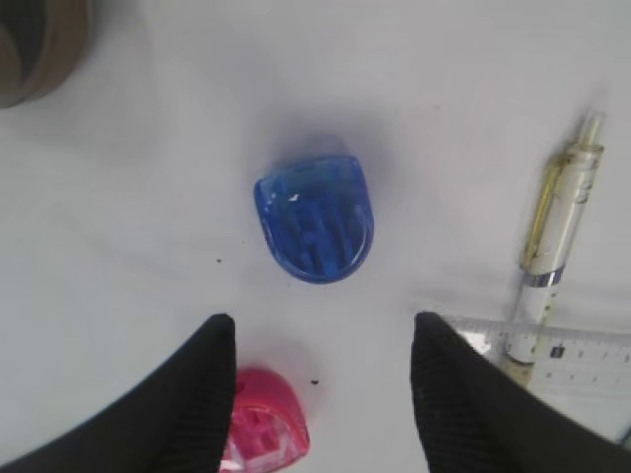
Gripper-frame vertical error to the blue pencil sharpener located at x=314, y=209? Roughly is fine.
0.02 meters up
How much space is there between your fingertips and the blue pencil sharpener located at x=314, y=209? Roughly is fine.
0.05 meters
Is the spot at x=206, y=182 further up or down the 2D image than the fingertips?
up
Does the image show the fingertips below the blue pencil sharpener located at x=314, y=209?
yes
